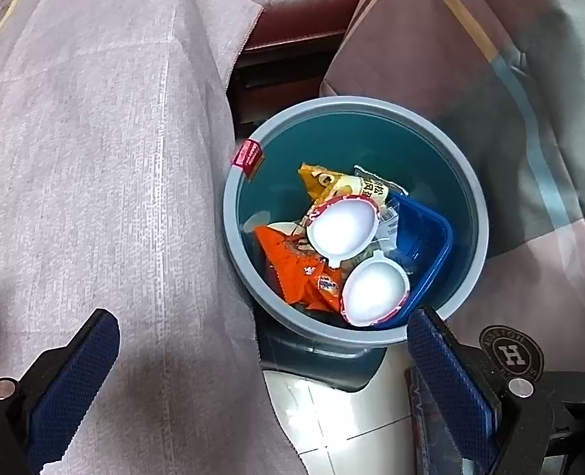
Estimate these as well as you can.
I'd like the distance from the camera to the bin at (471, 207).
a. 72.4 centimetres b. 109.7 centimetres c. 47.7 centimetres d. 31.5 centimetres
d
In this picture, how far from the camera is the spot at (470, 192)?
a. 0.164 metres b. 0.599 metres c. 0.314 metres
c
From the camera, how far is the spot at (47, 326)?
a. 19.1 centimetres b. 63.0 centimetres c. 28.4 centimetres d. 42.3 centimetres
a
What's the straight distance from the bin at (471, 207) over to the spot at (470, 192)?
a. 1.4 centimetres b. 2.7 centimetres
a
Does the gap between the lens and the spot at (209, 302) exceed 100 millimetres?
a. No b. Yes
b
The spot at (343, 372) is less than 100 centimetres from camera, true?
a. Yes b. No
a
